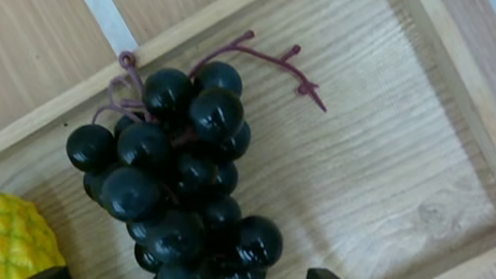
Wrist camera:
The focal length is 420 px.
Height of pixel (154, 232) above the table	6.8 cm
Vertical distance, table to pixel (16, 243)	5.1 cm
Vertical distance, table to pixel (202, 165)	4.6 cm
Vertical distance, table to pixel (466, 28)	0.0 cm
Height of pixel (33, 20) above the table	0.0 cm
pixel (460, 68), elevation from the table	2.4 cm
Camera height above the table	20.7 cm
